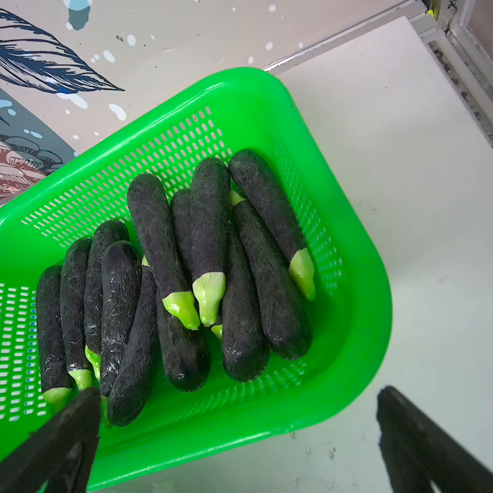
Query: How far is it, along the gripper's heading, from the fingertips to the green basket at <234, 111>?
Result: About 22.7 cm along the axis.
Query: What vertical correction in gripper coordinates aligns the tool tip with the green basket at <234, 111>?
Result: Shift 7.5 cm up.
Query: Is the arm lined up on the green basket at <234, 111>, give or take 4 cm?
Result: no
